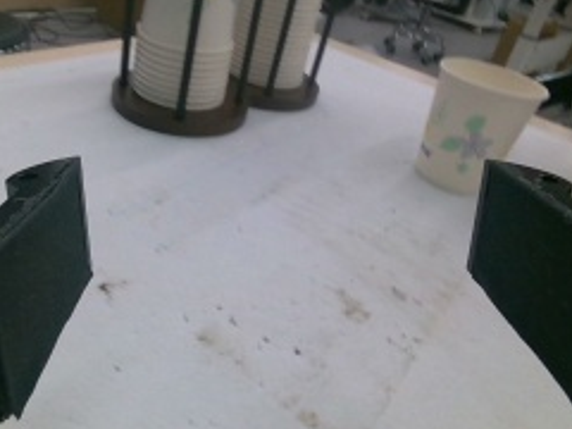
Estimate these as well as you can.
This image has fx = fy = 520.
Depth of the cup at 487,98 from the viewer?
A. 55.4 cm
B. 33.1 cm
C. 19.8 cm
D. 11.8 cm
B. 33.1 cm
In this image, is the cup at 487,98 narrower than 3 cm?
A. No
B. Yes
A. No
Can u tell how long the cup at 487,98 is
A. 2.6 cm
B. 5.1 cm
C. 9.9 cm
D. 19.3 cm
C. 9.9 cm
